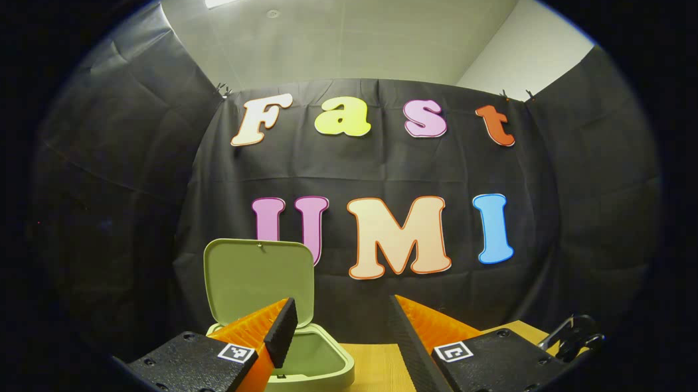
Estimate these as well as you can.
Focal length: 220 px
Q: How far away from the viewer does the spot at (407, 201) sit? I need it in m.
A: 0.722 m.
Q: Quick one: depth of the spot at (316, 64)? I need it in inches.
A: 75.6 in.
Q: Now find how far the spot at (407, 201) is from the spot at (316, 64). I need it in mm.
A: 2141 mm.
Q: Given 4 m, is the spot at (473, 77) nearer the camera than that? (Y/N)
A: Y.
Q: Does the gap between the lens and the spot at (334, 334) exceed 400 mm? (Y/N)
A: Y.
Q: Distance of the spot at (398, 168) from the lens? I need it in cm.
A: 76.6 cm.
